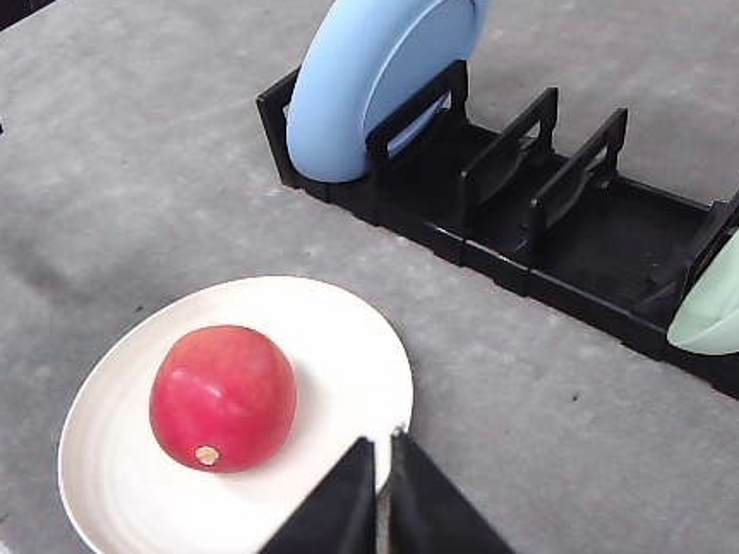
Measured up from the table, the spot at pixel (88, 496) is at 0.7 inches.
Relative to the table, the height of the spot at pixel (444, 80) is 2.8 inches.
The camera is 14.9 inches above the table.
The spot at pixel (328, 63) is 5.8 inches above the table.
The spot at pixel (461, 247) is 0.6 inches above the table.
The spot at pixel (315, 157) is 2.9 inches above the table.
